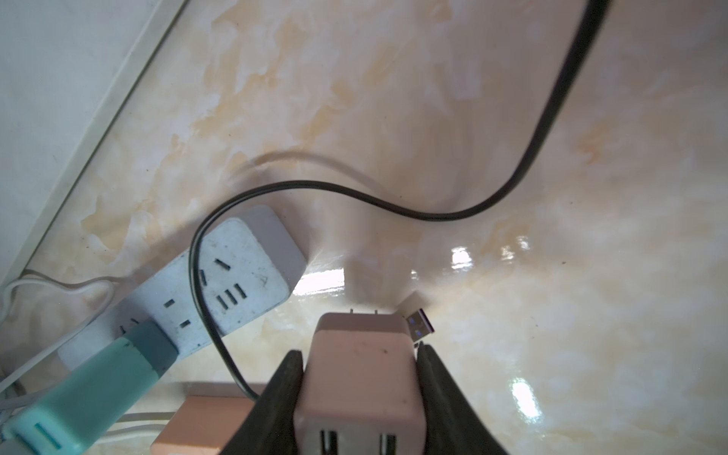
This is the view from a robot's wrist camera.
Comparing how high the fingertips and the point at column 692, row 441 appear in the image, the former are higher.
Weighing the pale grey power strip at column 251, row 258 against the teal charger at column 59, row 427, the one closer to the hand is the pale grey power strip.
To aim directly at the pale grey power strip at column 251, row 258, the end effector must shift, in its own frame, up.
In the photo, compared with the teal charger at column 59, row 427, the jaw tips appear higher.
